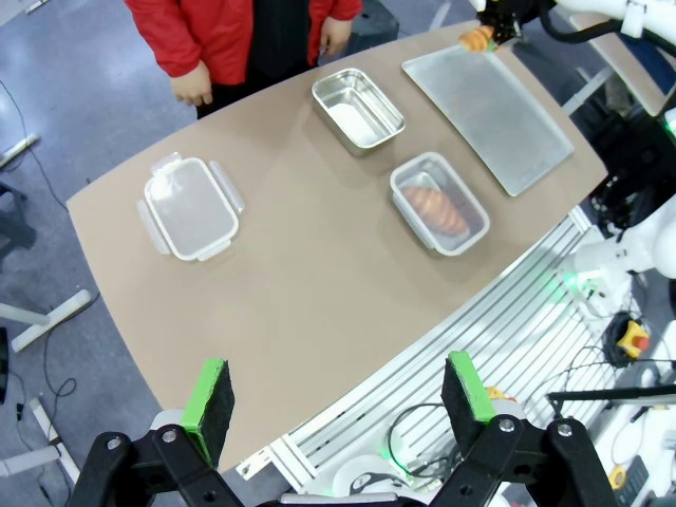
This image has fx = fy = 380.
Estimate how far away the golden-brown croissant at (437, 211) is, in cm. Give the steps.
Actual span ≈ 12.0 cm
Endpoints: (418, 187), (456, 235)
Span in the image = √((456 − 418)² + (235 − 187)²) = 61 px
Distance from the camera = focal length × actual span ÷ span in the image = 380 × 12.0 ÷ 61 = 74.8 cm
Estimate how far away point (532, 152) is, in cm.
82.9
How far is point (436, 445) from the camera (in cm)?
74.6
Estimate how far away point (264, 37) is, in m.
0.70
